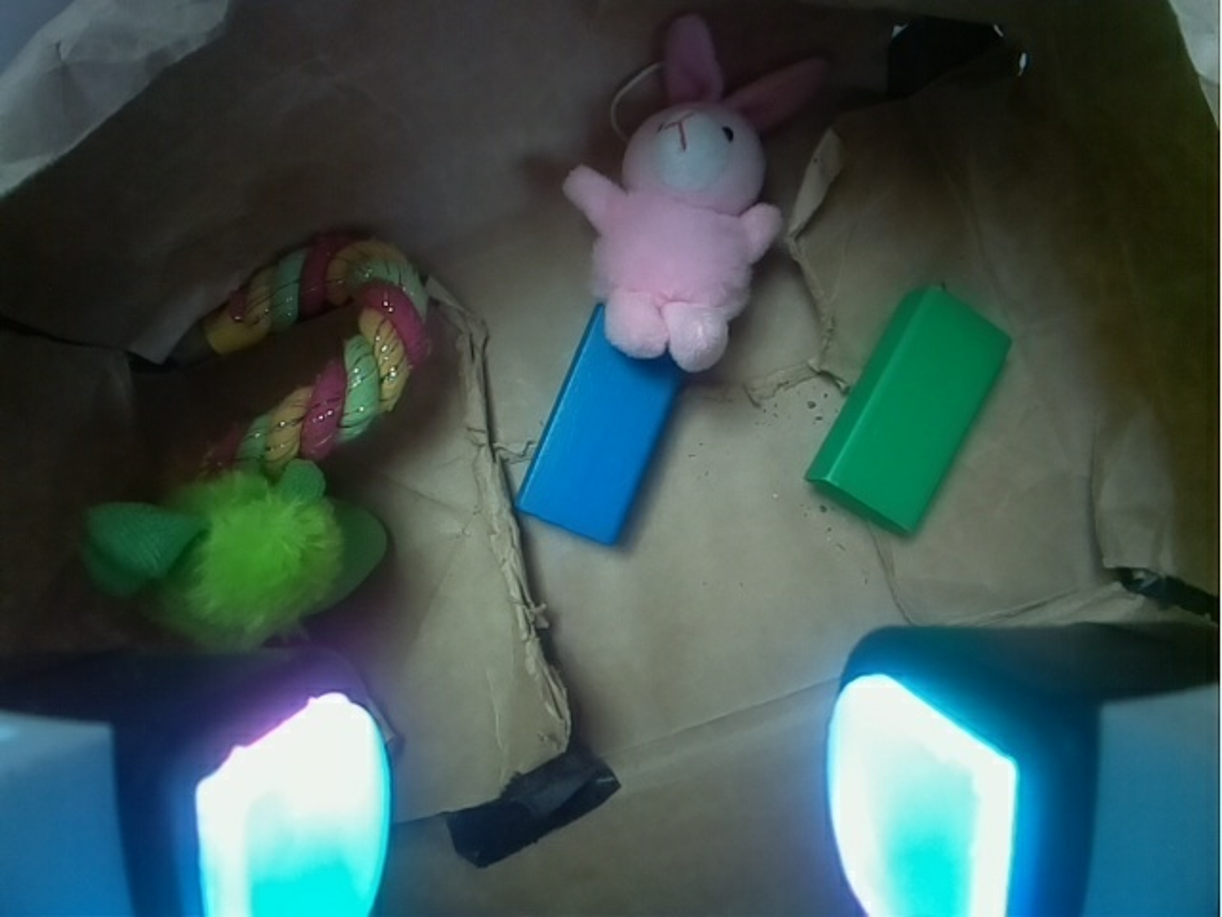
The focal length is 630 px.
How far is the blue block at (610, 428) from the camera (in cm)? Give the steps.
Physical span ≈ 3.0 cm
Edge pixels: (554, 405), (654, 447)
Span in pixels = √((654 - 554)² + (447 - 405)²) = 108 px
Distance from the camera = focal length · physical span / span in pixels = 630 · 3.0 / 108 = 17.5 cm
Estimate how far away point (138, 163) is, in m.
0.13
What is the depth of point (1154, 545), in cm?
14.9
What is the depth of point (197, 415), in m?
0.19
